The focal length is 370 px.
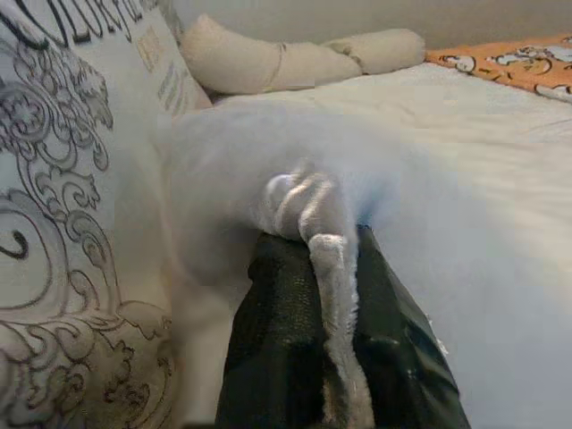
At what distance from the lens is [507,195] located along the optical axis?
0.487 meters

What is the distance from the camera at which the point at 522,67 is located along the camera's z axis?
3.073ft

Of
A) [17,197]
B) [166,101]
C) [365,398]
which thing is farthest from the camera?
[166,101]

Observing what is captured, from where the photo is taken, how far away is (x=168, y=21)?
800 mm

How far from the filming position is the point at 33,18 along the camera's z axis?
0.763 feet

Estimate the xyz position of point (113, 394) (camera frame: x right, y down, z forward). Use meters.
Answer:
(-0.080, 0.082, 0.169)

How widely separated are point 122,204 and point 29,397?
0.523 feet

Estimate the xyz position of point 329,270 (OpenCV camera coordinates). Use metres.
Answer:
(0.007, 0.009, 0.063)

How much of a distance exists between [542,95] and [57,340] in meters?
0.972

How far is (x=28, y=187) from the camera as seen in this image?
173 millimetres

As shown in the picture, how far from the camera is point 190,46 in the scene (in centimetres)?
87.7

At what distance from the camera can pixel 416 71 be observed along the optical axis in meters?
1.016

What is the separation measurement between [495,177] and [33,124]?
550mm

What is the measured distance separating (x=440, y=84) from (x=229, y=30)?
1.800 feet

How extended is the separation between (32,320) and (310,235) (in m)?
0.128

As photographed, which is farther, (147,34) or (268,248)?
(147,34)

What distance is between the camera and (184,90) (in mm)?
632

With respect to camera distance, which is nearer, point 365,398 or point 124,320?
point 365,398

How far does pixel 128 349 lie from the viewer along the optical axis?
19.1cm

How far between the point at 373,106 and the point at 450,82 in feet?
0.821

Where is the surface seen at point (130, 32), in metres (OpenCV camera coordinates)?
(-0.190, -0.222, 0.437)

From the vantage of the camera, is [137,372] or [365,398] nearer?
[365,398]

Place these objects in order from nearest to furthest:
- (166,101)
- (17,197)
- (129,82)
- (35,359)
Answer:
(35,359), (17,197), (129,82), (166,101)
